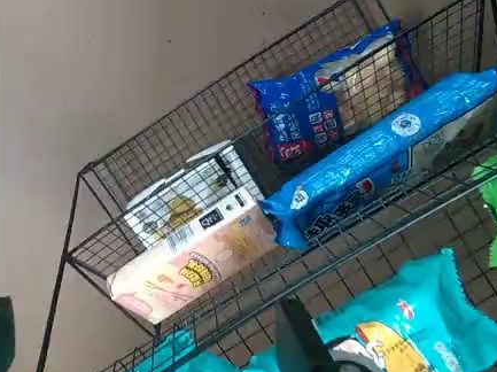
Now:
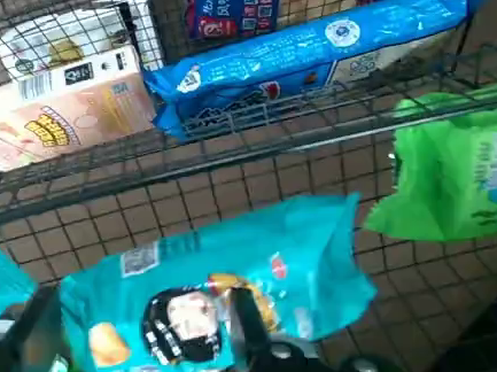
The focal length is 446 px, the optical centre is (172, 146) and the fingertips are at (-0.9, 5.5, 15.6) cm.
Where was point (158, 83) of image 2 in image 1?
[274, 208]
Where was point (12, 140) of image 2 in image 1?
[169, 288]
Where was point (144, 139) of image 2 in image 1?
[271, 258]
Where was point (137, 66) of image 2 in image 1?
[253, 199]
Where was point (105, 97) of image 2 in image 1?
[235, 231]
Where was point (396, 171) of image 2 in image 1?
[494, 216]
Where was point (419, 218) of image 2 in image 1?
out of view
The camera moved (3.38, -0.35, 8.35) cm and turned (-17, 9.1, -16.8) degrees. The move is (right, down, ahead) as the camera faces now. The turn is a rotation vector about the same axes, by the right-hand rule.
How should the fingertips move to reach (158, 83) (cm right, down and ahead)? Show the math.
Match in image 1: (274, 208)
Lens distortion: small
With the camera's turn undone = (274, 208) rotated by (17, -9.1, 16.8) degrees = (199, 92)
Shift in x = 199 - 158 = 41 px
Pixels from centre = 199 - 172 = 27 px
Depth = (focal length · move right - pixels from centre · move ahead) / shift = (446 · 3.38 - 27 · 8.35) / 41 = (1507.48 - 225.45) / 41 = 1282.03 / 41 = 31.3 cm
Right of the camera = (x - centre x) · depth / focal length = (158 - 172) · 31.3 / 446 = -1.0 cm
Down from the camera = (y - centre y) · depth / focal length = (83 - 146) · 31.3 / 446 = -4.4 cm
From the fingertips = (right, down, depth) - fingertips = (-1.0, -4.4, 31.3) - (-0.9, 5.5, 15.6) = (-0.1, -9.9, 15.7) cm
Between the fingers? no
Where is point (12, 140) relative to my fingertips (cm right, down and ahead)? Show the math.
Match in image 1: (169, 288)
Lens distortion: small
With the camera's turn undone = (169, 288) rotated by (17, -9.1, 16.8) degrees = (79, 137)
Shift in x = 79 - 12 = 67 px
Pixels from centre = 79 - 172 = -93 px
Depth = (focal length · move right - pixels from centre · move ahead) / shift = (446 · 3.38 - (-93) · 8.35) / 67 = (1507.48 - (-776.55)) / 67 = 2284.03 / 67 = 34.1 cm
Right of the camera = (x - centre x) · depth / focal length = (12 - 172) · 34.1 / 446 = -12.2 cm
Down from the camera = (y - centre y) · depth / focal length = (140 - 146) · 34.1 / 446 = -0.5 cm
From the fingertips = (right, down, depth) - fingertips = (-12.2, -0.5, 34.1) - (-0.9, 5.5, 15.6) = (-11.3, -6.0, 18.5) cm
Between the fingers? no
